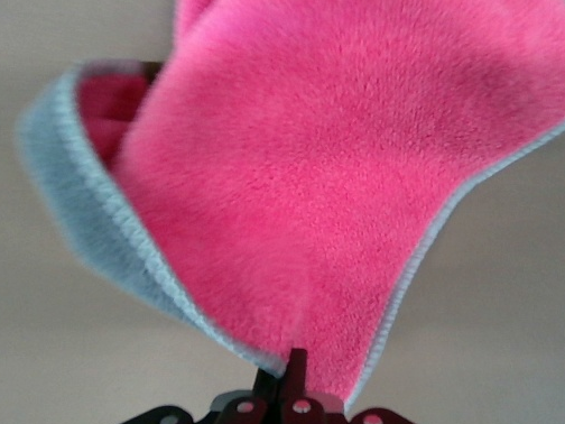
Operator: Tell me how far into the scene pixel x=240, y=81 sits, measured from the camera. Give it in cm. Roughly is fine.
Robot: Estimated at 16 centimetres.
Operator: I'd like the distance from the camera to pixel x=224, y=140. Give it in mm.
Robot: Its depth is about 163 millimetres.
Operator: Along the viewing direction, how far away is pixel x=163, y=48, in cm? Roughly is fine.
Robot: Roughly 17 centimetres.
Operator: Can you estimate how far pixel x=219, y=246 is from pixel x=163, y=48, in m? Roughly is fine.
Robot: Just about 0.08 metres.
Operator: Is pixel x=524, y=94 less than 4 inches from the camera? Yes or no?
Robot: No
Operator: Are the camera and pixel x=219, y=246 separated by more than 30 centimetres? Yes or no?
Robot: No
